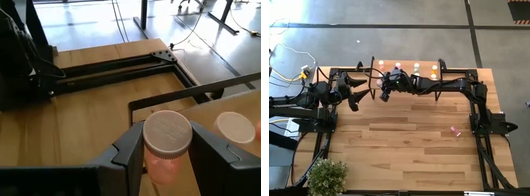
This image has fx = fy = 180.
Looking at this photo, what's the depth of the pink medicine bottle at (164, 143)?
1: 0.3 feet
2: 0.8 feet
3: 0.5 feet
4: 1.3 feet
=> 1
Can you estimate how far the spot at pixel (96, 21) is from the pink medicine bottle at (164, 143)?
1: 36.6 feet
2: 5.1 feet
3: 19.0 feet
4: 9.8 feet
=> 4
Okay, the spot at pixel (120, 55) versus the spot at pixel (222, 17): which one's closer to the camera?
1: the spot at pixel (120, 55)
2: the spot at pixel (222, 17)
=> 1
how far away is the spot at pixel (153, 34) from the camera in this shot
1: 8.0 feet
2: 16.6 feet
=> 1
checking depth order, the spot at pixel (260, 48) or the spot at pixel (71, 10) nearer the camera?
1: the spot at pixel (260, 48)
2: the spot at pixel (71, 10)
=> 1
What's the straight distance from the spot at pixel (260, 48) over to the spot at pixel (89, 12)?
1: 8.7 feet
2: 4.5 feet
3: 2.3 feet
4: 16.7 feet
=> 1
How far is the spot at pixel (96, 21) from me, looking through this camera?
1: 4.1 feet
2: 9.1 feet
3: 6.1 feet
4: 13.6 feet
=> 2
Is the spot at pixel (89, 12) less than 20 feet away from where the picture was taken?
1: No
2: Yes
=> 2
